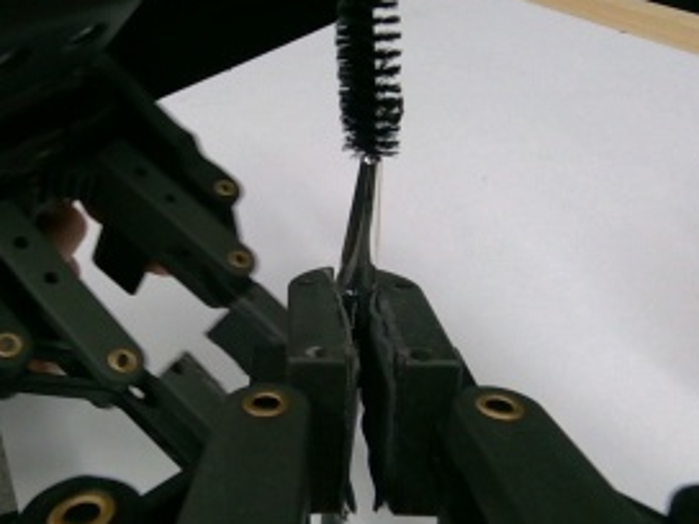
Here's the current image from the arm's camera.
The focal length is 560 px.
1. depth of pixel (448,235)
Report lengths in mm.
322 mm.
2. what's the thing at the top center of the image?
a black bristle brush
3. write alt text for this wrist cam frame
A black robot gripper holds a small bristle brush upright over a white surface.
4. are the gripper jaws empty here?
No, they're holding a brush by its twisted wire stem.
5. Farther one, pixel (677,404) or pixel (502,409)?
Pixel (677,404).
6. depth of pixel (227,86) relative to the thin black bristle brush near (368,55), how much more
Report lengths in mm.
383 mm.
